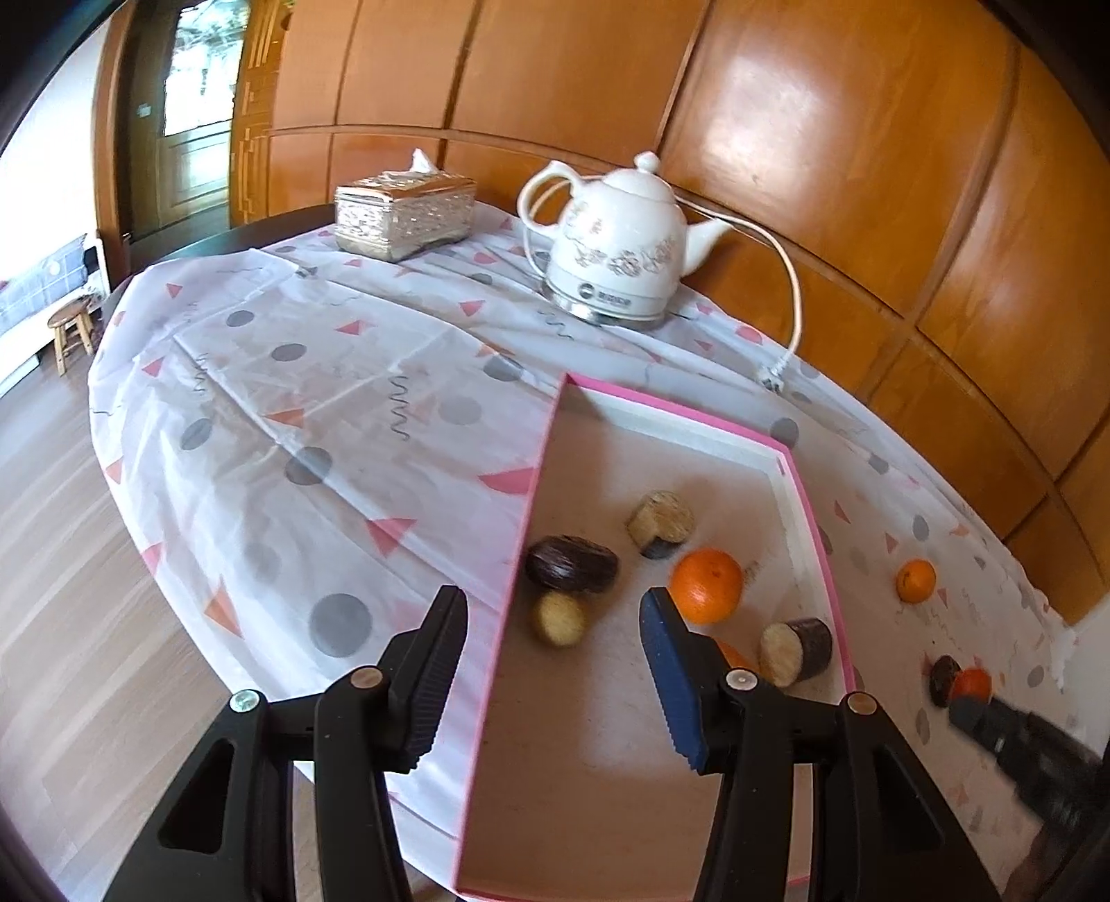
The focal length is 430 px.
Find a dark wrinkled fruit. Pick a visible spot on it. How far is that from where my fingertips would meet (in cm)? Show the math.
Where the fingertips would meet: at (550, 593), depth ≈ 13.1 cm
Dark wrinkled fruit: at (560, 562), depth ≈ 17.8 cm
Forward = object depth - fingertip depth = 17.8 - 13.1 = 4.7 cm
Right of the fingertips ≈ 0.4 cm
Down from the fingertips ≈ -0.1 cm
Straight-line distance = sqrt(forward^2 + right^2 + down^2) = sqrt(4.7^2 + 0.4^2 + (-0.1)^2) = 4.7 cm
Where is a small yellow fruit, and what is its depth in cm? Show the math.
Position in the image: (556, 615)
Edge pixels: (534, 607), (585, 632)
Size in pixels = sqrt((585 - 534)^2 + (632 - 607)^2) = 57 px
Real size ≈ 2.4 cm
Distance from the camera = focal length * real size / size in pixels = 430 * 2.4 / 57 = 18.1 cm
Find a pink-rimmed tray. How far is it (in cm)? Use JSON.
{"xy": [583, 803], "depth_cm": 13.8}
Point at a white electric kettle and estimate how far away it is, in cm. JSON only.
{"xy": [622, 239], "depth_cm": 37.0}
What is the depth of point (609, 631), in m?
0.20
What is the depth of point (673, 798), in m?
0.14
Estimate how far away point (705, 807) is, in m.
0.14
